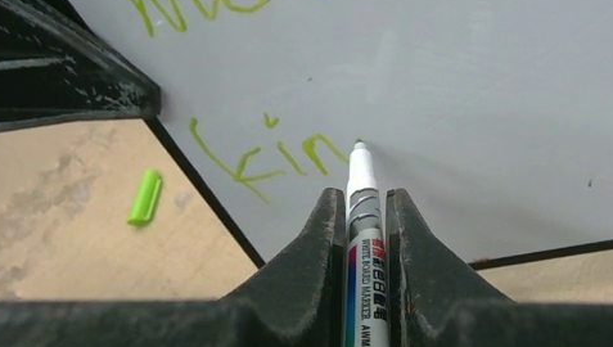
Estimate the camera's range to point 404,288.
Answer:
9.0 cm
what depth is point 95,181 at
Answer:
46.1 cm
In this picture, how far from the camera is point 213,26?
Answer:
19.3 cm
Which sits in front relative to the camera, point 264,177 or point 106,97?
Answer:
point 106,97
What depth does the camera see point 467,253 at?
Answer:
24.0 cm
